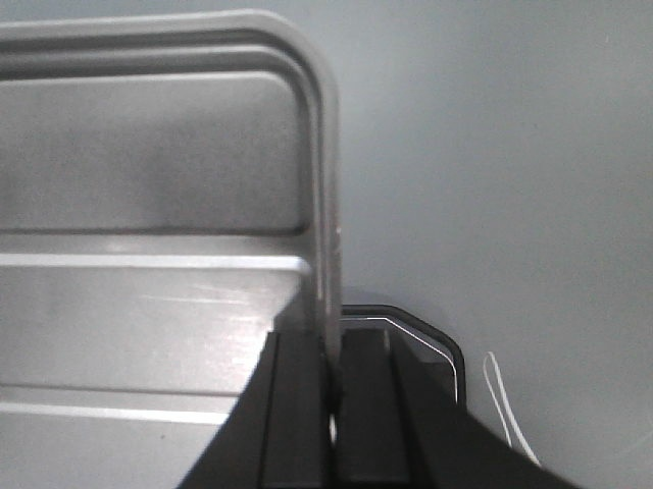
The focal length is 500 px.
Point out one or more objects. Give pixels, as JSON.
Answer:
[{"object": "thin white cable", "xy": [507, 408]}]

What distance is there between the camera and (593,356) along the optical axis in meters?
1.027

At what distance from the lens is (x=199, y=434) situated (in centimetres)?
15.8

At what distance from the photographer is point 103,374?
0.504 feet

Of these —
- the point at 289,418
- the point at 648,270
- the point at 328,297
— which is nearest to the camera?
the point at 289,418

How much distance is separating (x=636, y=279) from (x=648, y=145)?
271mm

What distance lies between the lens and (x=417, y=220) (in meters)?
0.915

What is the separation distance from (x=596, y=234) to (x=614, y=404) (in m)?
0.381

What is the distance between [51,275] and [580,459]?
1.160 meters

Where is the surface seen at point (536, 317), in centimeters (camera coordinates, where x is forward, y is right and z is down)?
(102.2, 42.3, 18.2)

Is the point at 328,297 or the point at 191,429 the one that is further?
the point at 191,429

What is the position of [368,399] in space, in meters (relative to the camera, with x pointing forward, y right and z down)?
(0.093, 0.008, 0.032)

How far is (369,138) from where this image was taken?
1028mm

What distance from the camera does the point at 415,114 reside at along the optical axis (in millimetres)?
1012

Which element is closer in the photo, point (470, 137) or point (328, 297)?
point (328, 297)

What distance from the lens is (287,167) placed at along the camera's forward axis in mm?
133

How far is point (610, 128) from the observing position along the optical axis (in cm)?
93.0

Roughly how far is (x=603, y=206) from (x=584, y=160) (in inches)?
3.53
